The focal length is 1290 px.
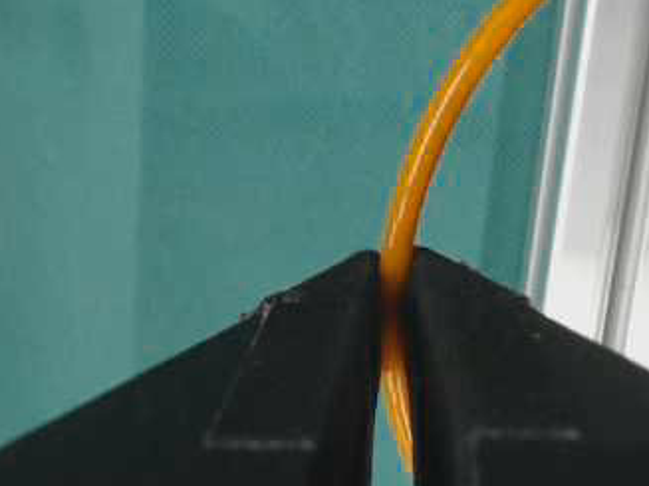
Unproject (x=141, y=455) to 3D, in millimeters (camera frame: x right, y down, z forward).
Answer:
(-12, 14, 85)

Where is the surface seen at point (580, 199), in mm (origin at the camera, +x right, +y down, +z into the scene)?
(53, -9, 267)

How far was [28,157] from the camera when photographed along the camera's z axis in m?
0.29

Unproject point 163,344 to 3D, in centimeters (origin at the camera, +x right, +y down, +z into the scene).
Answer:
(-3.8, 2.4, 30.8)

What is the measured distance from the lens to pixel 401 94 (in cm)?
28.7

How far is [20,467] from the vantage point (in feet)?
0.27

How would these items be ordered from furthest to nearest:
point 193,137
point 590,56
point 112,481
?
point 193,137 > point 590,56 > point 112,481

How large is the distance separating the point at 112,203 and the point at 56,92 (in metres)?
0.03

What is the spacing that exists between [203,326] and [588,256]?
0.305 ft

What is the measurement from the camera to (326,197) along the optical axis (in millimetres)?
296

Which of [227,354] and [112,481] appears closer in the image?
[112,481]

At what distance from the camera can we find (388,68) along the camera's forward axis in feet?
0.94

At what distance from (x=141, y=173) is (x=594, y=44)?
105 millimetres

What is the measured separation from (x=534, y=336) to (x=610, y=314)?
174 millimetres

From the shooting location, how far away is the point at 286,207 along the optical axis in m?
0.30

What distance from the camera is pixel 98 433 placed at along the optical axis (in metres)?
0.09

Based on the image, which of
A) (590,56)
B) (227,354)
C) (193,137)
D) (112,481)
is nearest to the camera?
(112,481)

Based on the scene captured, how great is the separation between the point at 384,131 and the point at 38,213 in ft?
0.27

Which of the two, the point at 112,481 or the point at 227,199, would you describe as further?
the point at 227,199

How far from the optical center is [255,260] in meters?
0.30

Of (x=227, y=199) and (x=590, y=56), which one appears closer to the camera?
(x=590, y=56)

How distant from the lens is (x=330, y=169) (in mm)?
293

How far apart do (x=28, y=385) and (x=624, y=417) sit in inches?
9.47
